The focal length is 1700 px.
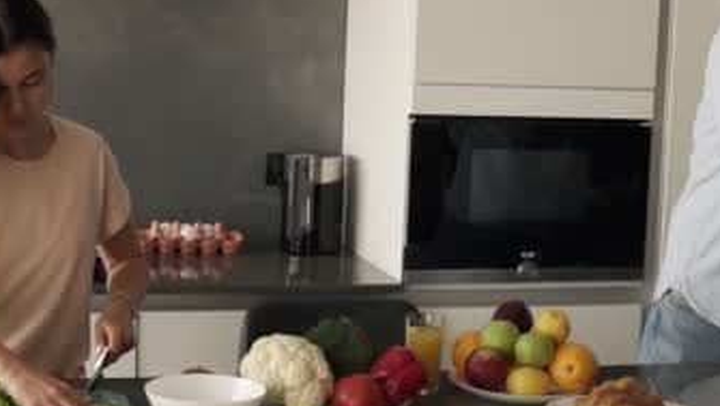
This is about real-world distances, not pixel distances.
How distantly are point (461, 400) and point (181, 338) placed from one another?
4.28 ft

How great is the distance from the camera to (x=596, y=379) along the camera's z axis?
2836 mm

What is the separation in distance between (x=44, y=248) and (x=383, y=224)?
1596 millimetres

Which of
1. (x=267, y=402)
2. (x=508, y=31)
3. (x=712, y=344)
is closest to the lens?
(x=267, y=402)

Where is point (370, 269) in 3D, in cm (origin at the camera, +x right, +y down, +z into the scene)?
(3, 17, 426)

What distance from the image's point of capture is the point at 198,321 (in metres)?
3.93

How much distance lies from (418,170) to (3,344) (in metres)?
1.61

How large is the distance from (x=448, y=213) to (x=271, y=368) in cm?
162

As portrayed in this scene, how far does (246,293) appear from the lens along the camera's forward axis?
3.96m

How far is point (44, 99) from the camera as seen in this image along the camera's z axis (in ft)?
8.91

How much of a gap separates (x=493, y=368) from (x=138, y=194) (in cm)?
203

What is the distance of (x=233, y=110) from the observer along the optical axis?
461 cm

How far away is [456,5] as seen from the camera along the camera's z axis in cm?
398

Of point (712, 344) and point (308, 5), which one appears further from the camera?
point (308, 5)

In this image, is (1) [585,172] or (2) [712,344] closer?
(2) [712,344]

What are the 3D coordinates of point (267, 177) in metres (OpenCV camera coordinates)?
(-0.25, -0.07, 4.58)

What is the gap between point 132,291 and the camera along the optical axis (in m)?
2.99

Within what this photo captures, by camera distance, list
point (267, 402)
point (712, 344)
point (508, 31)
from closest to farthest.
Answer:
point (267, 402) → point (712, 344) → point (508, 31)

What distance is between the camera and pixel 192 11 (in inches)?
179

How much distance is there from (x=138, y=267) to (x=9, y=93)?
0.49 m

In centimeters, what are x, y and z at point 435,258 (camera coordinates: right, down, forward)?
(18, 13, 410)

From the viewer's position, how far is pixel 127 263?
3.02 m

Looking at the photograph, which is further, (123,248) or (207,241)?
(207,241)
